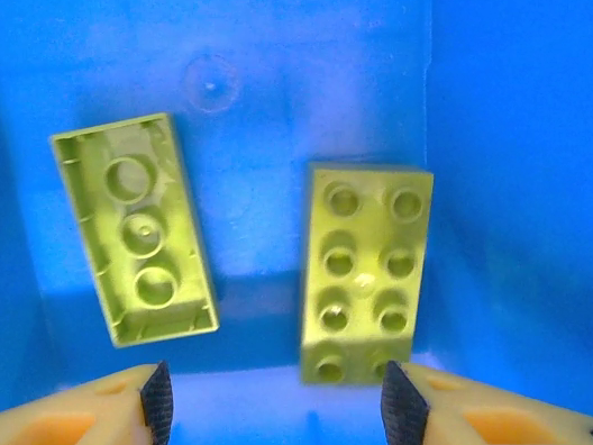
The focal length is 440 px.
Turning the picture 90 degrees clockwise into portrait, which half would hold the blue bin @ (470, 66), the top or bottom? bottom
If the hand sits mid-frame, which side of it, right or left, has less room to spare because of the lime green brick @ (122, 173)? left
